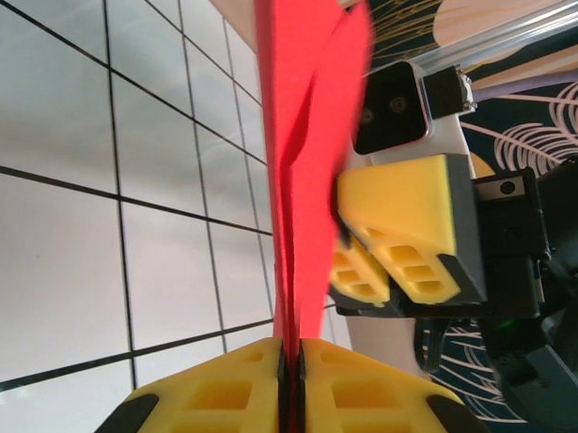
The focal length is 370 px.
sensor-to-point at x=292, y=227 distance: 9cm
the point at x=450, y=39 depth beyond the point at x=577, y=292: 49cm
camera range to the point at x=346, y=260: 14cm
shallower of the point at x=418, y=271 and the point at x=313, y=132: The point at x=313, y=132
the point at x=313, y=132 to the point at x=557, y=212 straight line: 17cm
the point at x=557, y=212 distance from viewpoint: 20cm
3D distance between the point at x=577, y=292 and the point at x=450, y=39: 63cm
